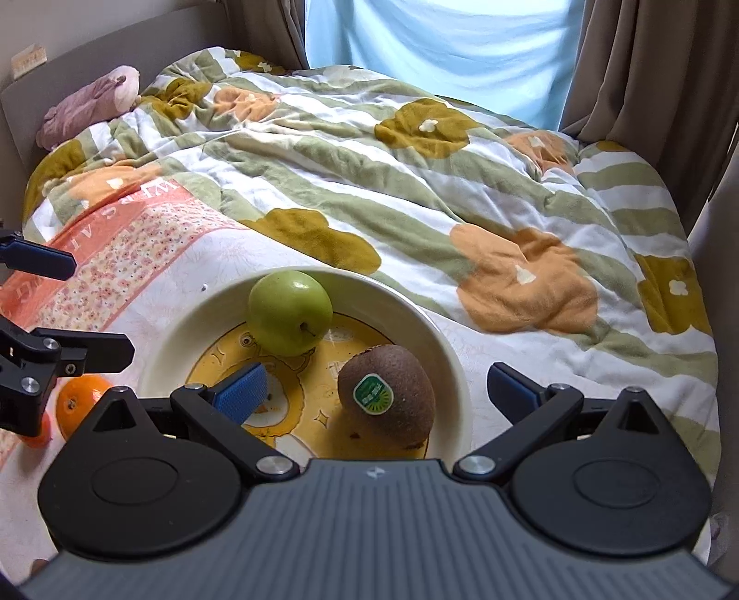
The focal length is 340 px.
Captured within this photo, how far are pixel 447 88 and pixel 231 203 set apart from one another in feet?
3.327

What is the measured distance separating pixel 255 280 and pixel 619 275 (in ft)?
1.927

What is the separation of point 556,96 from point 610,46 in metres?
0.396

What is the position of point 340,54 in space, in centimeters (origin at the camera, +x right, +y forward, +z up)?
(-15.0, 129.4, 103.1)

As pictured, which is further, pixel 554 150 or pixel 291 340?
pixel 554 150

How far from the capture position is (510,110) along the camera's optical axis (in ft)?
3.707

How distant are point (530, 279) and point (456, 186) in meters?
0.247

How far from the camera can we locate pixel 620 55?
597 millimetres

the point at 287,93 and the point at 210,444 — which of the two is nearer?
the point at 210,444

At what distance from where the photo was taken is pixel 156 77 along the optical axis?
941mm

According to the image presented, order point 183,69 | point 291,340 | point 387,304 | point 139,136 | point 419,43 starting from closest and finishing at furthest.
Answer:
1. point 291,340
2. point 387,304
3. point 139,136
4. point 183,69
5. point 419,43

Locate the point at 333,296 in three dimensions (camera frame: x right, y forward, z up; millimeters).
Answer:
(-28, 242, -9)

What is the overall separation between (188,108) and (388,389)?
1.087 meters

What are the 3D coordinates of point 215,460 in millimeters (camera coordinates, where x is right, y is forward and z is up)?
(-30, 54, -34)

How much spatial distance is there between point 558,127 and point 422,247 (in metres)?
0.986

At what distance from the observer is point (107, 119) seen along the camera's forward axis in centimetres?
75.5

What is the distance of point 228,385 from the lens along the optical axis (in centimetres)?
10.1

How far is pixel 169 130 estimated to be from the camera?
32.62 inches

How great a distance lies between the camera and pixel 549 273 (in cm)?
52.1

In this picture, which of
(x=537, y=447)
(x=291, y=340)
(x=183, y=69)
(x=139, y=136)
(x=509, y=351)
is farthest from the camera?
(x=183, y=69)

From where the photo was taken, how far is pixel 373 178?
0.687 meters

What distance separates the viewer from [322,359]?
22.5cm

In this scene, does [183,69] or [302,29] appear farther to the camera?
[302,29]
